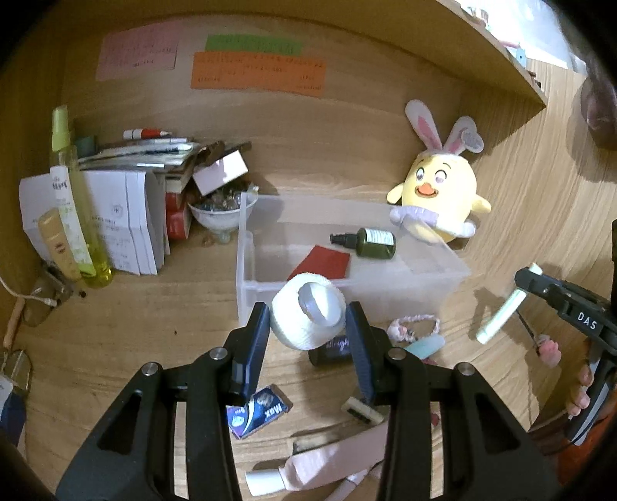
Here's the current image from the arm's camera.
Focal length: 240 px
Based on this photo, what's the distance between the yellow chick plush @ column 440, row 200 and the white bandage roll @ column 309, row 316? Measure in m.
0.349 meters

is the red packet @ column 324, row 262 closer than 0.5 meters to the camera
yes

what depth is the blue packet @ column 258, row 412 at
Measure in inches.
5.9 inches

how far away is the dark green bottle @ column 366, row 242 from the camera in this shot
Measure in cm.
32.3 centimeters

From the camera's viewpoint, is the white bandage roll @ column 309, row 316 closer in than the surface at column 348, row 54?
yes

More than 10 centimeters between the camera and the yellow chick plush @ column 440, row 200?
yes

